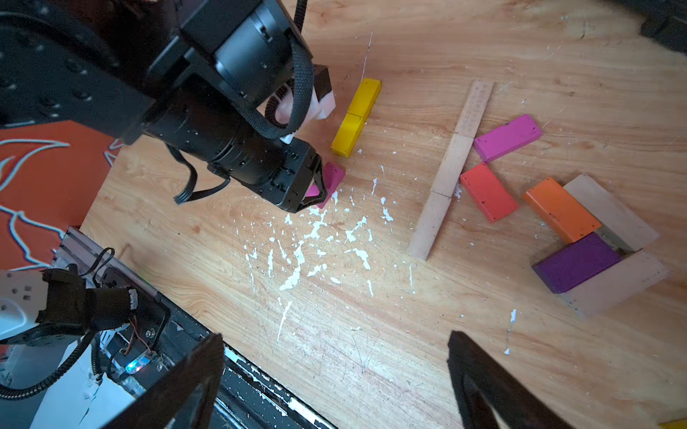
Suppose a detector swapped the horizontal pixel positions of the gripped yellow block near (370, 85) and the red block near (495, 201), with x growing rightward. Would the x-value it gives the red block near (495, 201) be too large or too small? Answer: too small
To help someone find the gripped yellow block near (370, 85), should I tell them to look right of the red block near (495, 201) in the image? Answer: no
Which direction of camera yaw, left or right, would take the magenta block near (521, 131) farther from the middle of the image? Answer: left
